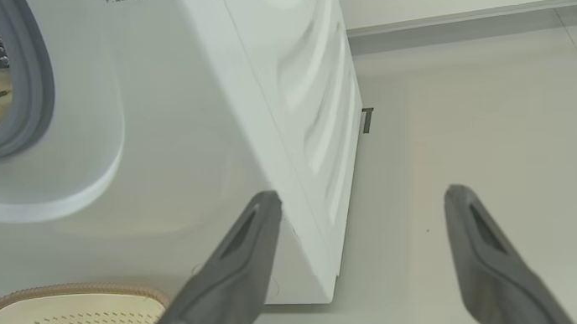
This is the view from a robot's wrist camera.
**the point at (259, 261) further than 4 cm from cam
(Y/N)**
Y

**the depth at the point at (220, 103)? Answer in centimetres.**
32.0

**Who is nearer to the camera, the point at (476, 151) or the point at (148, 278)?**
point at (148, 278)

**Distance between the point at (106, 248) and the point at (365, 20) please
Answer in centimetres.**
66.8

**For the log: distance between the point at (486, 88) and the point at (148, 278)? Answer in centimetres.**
65.7

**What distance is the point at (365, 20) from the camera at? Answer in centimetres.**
89.6

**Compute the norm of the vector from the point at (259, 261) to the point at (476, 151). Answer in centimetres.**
64.9

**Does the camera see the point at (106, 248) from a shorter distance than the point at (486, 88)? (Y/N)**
Y

